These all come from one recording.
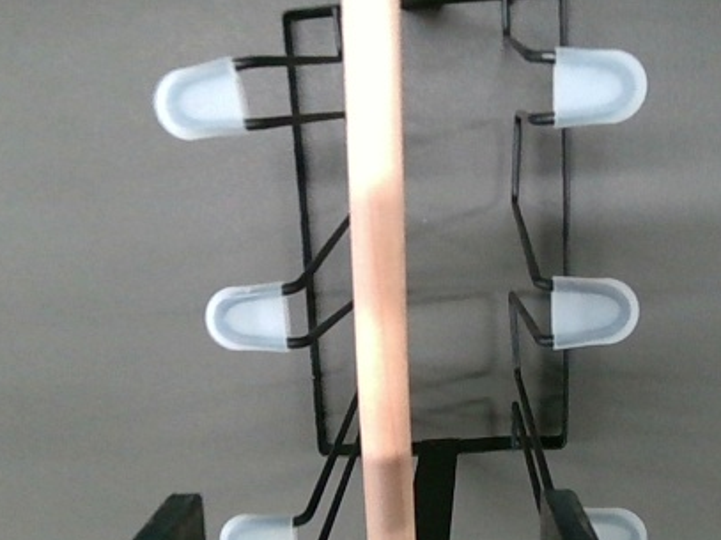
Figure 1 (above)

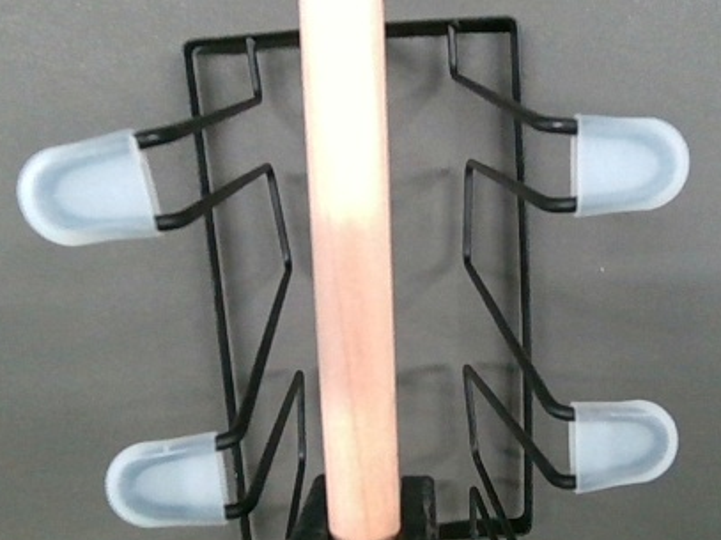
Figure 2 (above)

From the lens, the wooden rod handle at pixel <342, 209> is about 0.119 m away.
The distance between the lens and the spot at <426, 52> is 0.285 m.
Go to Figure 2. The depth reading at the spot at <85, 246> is 0.302 m.
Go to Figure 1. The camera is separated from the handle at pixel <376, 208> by 0.170 m.
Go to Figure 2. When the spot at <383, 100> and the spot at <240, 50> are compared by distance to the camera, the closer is the spot at <383, 100>.
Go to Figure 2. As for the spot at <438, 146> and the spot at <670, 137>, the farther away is the spot at <438, 146>.
